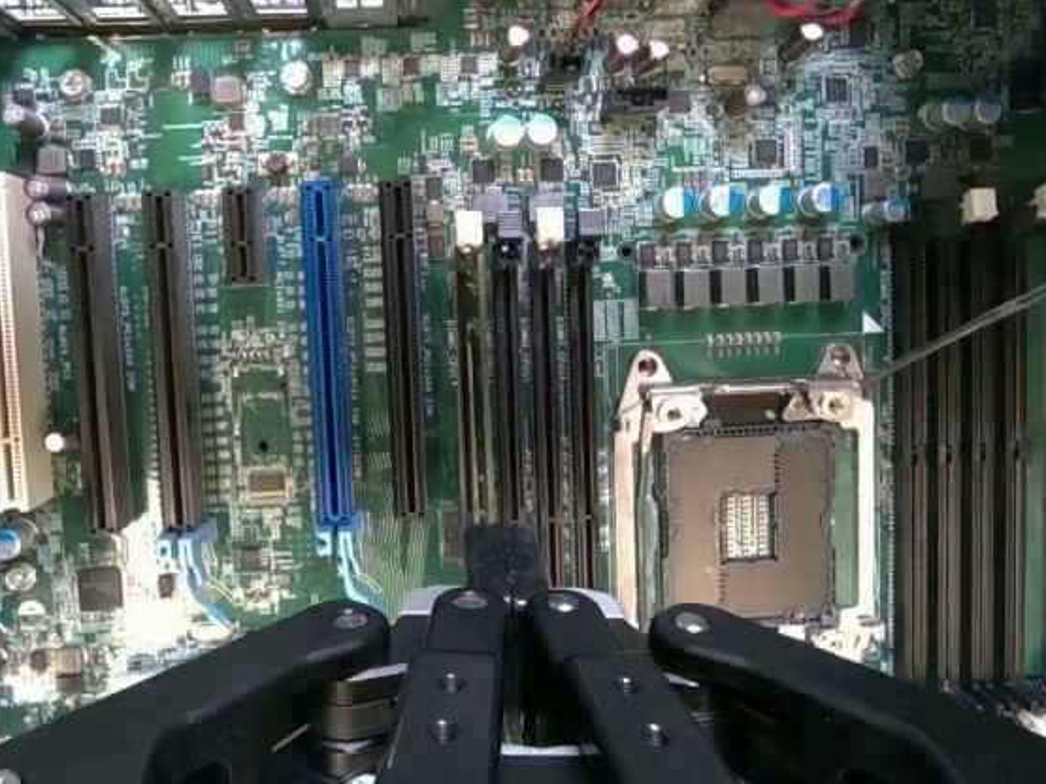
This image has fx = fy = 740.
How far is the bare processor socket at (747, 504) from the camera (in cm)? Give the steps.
Actual size: about 7.7 cm
Opposite edges: (617, 509), (873, 501)
Apparent size = sqrt((873 - 617)^2 + (509 - 501)^2) = 256 px
Depth = focal length * actual size / apparent size = 740 * 7.7 / 256 = 22.3 cm
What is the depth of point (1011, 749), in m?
0.075
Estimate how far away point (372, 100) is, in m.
0.203
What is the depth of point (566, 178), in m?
0.206
